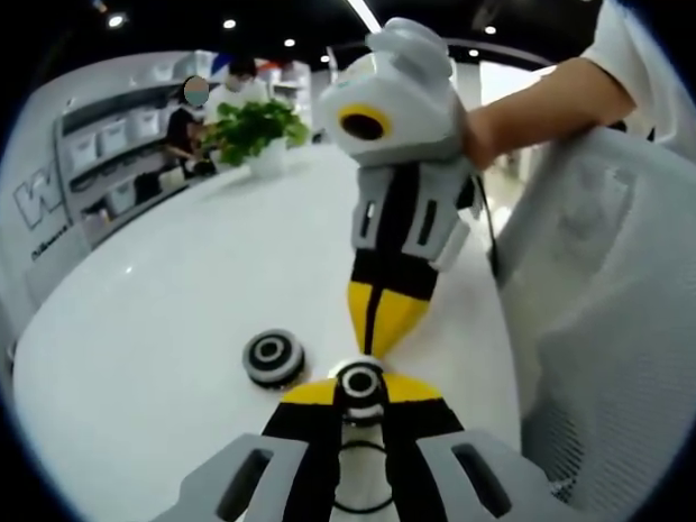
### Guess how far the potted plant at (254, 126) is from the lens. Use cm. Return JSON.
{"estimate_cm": 62.2}

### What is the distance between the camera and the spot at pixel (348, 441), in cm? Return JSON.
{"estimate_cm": 10.5}

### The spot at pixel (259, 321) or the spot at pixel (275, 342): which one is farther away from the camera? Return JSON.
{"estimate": "spot at pixel (259, 321)"}

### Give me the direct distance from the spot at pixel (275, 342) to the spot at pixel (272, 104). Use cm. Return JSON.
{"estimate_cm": 77.5}

